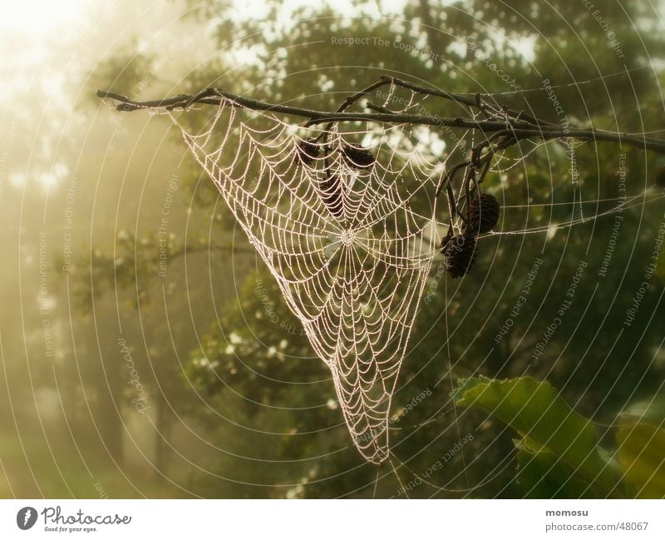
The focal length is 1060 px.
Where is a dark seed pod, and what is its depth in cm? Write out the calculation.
Location: (460, 254)
Endpoints: (454, 277), (465, 234)
Apparent span = √((465 − 454)² + (277 − 234)²) = 44 px
True span ≈ 1.5 cm
Distance = focal length × true span ÷ apparent span = 1060 × 1.5 ÷ 44 = 36.1 cm
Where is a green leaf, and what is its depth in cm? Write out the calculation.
Location: (543, 423)
Endpoints: (468, 378), (619, 477)
Apparent span = √((619 − 468)² + (477 − 378)²) = 181 px
True span ≈ 6.5 cm
Distance = focal length × true span ÷ apparent span = 1060 × 6.5 ÷ 181 = 38.1 cm
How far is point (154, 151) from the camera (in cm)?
49.3
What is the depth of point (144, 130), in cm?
49.5
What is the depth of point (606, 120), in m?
0.54
